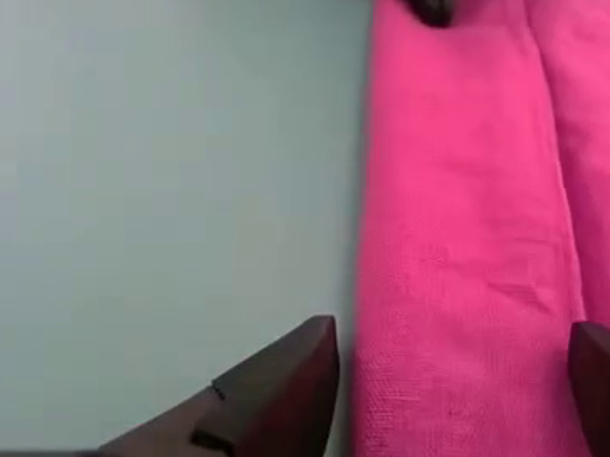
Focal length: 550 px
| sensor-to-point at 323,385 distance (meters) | 0.091 |
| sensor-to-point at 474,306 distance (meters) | 0.115 |
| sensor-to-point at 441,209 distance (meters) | 0.129 |
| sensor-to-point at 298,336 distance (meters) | 0.096 |
